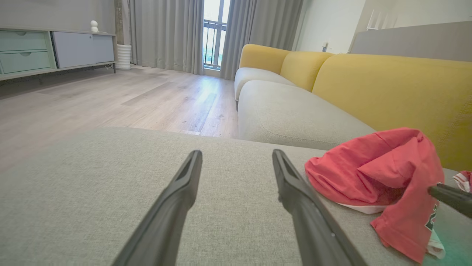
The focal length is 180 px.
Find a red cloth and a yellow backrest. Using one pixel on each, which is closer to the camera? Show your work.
Red cloth: at (379, 170), depth ≈ 23.1 cm
Yellow backrest: at (399, 91), depth ≈ 74.0 cm
Depths: 23.1 < 74.0
Answer: red cloth
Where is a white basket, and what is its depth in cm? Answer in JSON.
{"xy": [123, 65], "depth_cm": 271.0}
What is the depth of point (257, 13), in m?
3.095
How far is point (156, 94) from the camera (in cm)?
189.7
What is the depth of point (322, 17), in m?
2.220
